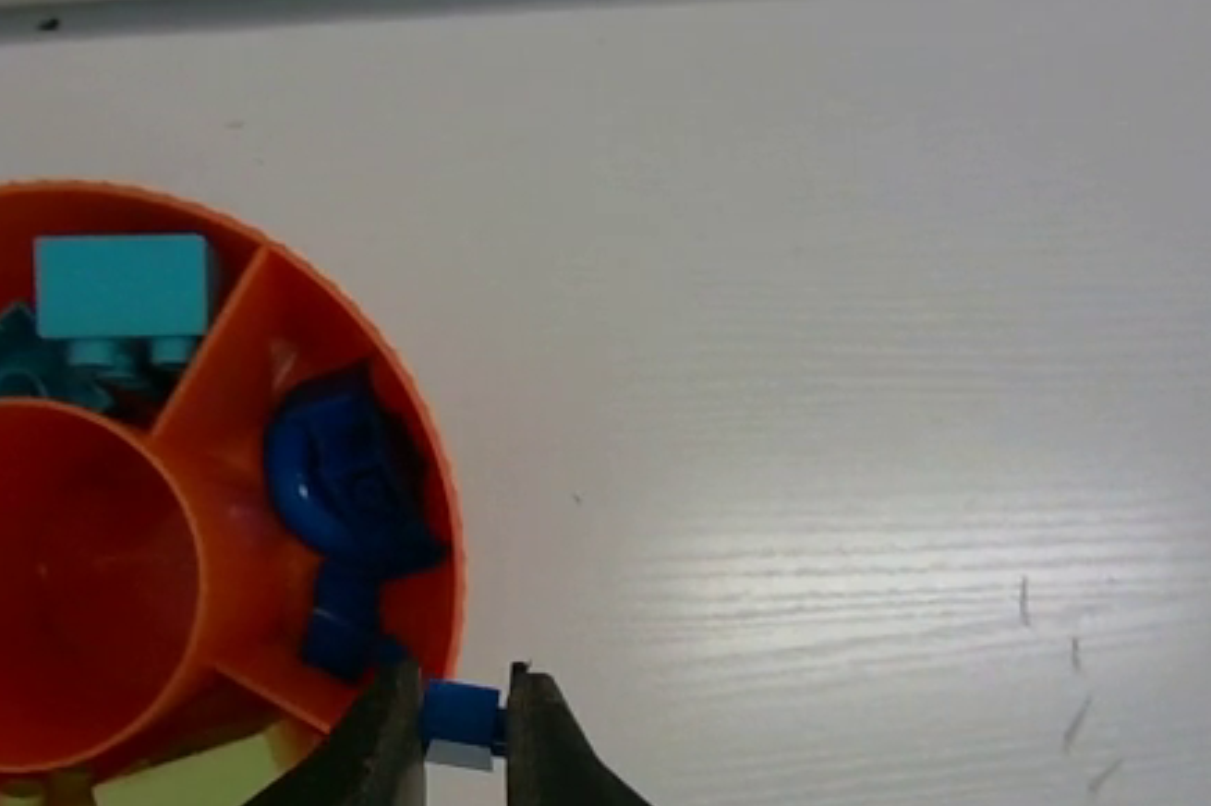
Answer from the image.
Looking at the picture, what's the actual width of the teal plastic brick @ column 120, row 289? Tell me briefly.
Around 3.1 cm, I'd say.
Is the teal plastic brick @ column 120, row 289 nearer to the camera than the round orange plastic bowl, or the other way round? Tell me briefly.
Should be the teal plastic brick.
Tell me the distance from the viewpoint to the small blue plastic brick @ column 461, row 710. Tell me briefly.
Looks like 14.1 cm.
